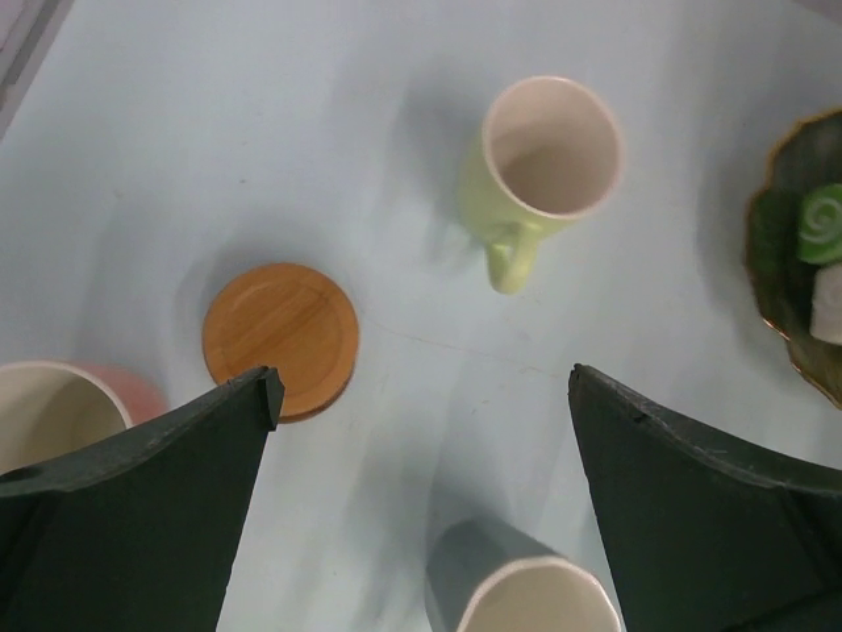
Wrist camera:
Input: To be horizontally centred in the wrist-camera photo, does the smooth orange-brown coaster at (282,316) need to move right or left?
Output: Right
Input: State whether the yellow-green mug at (545,158) appears to the right or left of the fingertips in the image.
Output: Right
Input: With the yellow-green mug at (545,158) as the fixed target, is the smooth orange-brown coaster at (282,316) moved down or up in the image?
Output: Up
